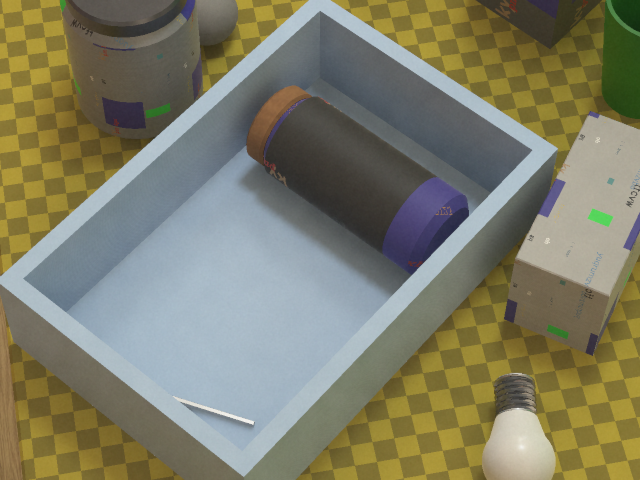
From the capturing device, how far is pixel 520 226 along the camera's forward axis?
114.3 centimetres

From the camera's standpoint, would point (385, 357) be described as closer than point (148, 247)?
Yes

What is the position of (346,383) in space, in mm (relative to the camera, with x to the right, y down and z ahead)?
(16, 85, 1038)

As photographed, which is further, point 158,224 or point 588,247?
point 158,224

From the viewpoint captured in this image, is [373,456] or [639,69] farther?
[639,69]

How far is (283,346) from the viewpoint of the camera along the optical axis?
3.653ft

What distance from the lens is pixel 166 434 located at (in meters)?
1.030

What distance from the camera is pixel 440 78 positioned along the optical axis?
1.140 meters

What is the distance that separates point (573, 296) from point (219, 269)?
234mm

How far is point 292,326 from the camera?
1121mm

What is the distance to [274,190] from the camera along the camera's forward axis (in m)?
1.179

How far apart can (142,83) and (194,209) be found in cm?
9.1

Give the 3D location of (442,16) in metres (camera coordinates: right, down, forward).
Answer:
(0.089, -0.162, 1.266)

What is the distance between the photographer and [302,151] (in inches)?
44.44

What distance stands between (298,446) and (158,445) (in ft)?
0.287

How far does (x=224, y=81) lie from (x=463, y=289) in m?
0.205

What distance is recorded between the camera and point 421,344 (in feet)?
3.663

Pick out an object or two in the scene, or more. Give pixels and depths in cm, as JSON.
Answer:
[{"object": "jar", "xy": [355, 177], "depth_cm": 111.4}]
